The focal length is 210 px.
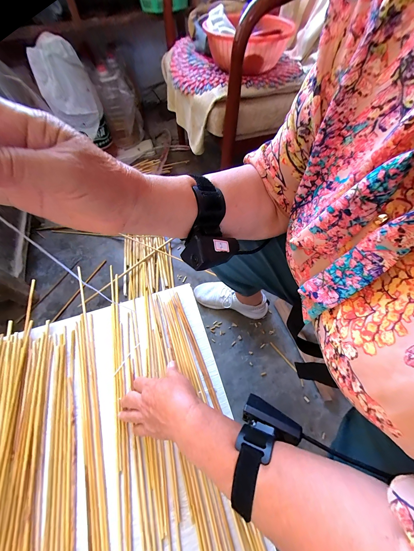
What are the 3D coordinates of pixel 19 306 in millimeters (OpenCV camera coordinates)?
(-668, 109, 755)

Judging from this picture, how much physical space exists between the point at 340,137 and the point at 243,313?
0.605 metres

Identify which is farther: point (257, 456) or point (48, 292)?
point (48, 292)

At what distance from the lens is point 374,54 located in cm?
14.8

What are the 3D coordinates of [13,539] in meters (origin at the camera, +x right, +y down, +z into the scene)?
(-0.258, 0.352, 0.281)

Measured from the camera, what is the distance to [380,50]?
0.145m

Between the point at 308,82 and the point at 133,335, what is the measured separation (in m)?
0.445

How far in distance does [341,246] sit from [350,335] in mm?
80

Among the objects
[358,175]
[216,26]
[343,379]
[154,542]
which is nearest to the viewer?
[358,175]

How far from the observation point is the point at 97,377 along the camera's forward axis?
38.7cm

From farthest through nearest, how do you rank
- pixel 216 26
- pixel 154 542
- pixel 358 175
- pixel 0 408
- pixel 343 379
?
pixel 216 26, pixel 0 408, pixel 154 542, pixel 343 379, pixel 358 175

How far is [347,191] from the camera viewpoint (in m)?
0.172

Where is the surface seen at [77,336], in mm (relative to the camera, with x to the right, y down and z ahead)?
(-257, 121, 417)

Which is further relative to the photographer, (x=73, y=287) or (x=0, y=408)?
(x=73, y=287)

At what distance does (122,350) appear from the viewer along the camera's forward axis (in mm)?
407

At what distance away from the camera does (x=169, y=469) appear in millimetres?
325

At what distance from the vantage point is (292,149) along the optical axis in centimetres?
23.2

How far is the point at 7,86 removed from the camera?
2.427 ft

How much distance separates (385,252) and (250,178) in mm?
169

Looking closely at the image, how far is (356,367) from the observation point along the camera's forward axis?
178 millimetres

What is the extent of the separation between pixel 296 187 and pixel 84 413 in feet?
1.563

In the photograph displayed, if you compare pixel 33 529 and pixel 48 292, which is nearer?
pixel 33 529
